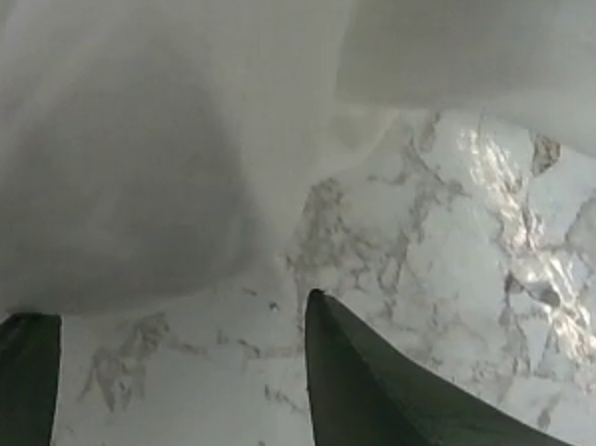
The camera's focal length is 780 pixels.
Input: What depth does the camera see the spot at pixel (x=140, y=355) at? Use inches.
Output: It's roughly 6.5 in from the lens.
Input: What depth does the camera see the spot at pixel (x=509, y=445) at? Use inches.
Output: It's roughly 3.4 in from the lens.
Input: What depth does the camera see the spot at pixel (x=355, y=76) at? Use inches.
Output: It's roughly 6.2 in from the lens.
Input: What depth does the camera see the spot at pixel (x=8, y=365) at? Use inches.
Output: It's roughly 4.1 in from the lens.
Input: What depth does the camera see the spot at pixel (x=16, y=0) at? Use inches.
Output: It's roughly 5.6 in from the lens.
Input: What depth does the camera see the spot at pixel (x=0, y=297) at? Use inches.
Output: It's roughly 6.0 in from the lens.
